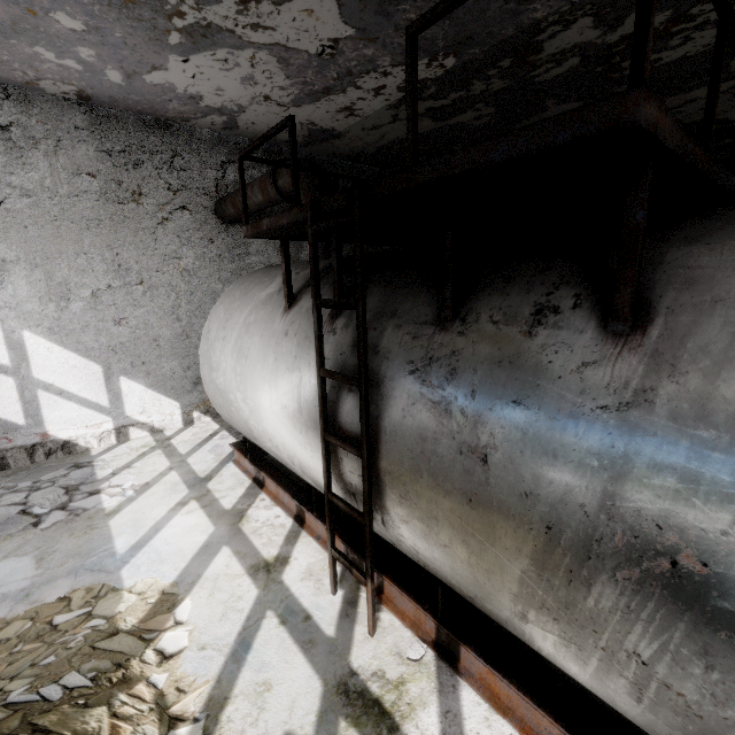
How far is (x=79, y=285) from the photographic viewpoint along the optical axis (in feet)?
24.4

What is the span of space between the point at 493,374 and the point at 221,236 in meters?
8.70

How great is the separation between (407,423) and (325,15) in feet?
18.9

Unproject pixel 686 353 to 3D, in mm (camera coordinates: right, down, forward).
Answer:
(1430, -64, 1649)

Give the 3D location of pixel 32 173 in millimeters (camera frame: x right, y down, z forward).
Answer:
(-6167, -3565, 6770)

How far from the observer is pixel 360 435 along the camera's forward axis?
312 cm

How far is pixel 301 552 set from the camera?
4.69 meters

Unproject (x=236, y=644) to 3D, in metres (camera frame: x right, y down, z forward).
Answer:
(-1.26, 2.65, 3.51)

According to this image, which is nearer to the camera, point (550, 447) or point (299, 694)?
point (550, 447)

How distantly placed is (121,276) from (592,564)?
9267mm

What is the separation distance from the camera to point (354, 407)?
3.16 m

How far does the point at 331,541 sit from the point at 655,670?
2600 mm

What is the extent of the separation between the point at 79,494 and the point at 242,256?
6.18 m

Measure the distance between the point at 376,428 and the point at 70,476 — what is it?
6906mm

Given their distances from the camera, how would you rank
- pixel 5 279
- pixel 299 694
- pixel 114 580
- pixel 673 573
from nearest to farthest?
pixel 673 573 < pixel 299 694 < pixel 114 580 < pixel 5 279

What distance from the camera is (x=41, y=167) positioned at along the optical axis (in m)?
6.83

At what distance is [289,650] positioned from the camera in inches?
135

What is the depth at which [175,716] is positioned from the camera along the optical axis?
2924 mm

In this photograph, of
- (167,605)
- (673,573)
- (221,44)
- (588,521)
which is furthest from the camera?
(221,44)

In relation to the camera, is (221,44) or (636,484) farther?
(221,44)

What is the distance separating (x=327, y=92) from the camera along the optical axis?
7.04 metres

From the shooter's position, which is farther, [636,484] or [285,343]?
[285,343]

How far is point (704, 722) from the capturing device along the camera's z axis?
1.60m
